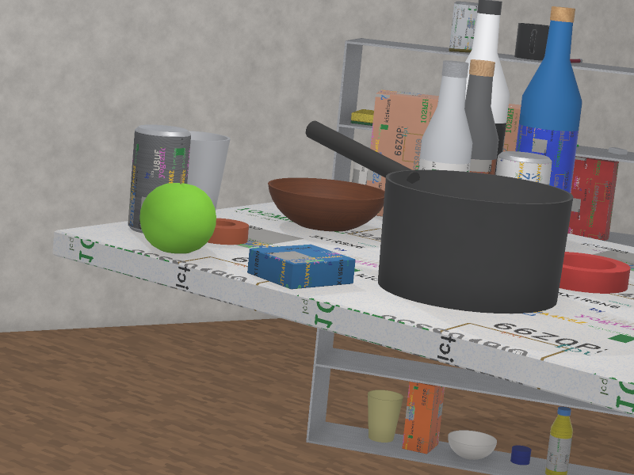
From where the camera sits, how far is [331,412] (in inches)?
153.30

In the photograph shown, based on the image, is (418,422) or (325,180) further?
(418,422)

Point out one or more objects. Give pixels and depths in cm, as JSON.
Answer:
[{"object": "bowl", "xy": [326, 208], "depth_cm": 187.8}]

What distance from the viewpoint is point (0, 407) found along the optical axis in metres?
3.683

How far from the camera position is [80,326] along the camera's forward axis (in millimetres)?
4455

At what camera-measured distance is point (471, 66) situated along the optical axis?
1.852m

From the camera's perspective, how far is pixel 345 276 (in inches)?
64.25

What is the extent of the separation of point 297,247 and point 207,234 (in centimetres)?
10.3

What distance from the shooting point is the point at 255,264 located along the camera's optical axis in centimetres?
163.1

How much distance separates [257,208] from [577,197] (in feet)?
5.041

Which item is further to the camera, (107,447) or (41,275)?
(41,275)

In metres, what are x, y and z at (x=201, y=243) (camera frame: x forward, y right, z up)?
(1.691, -0.127, -0.007)

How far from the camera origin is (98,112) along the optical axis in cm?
434.2

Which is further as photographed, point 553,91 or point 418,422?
point 418,422

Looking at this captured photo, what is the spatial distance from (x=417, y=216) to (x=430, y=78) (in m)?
3.363

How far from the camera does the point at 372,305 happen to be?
155.3cm

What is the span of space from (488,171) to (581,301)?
10.14 inches

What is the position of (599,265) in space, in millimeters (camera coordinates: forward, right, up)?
(1788, 328, -33)
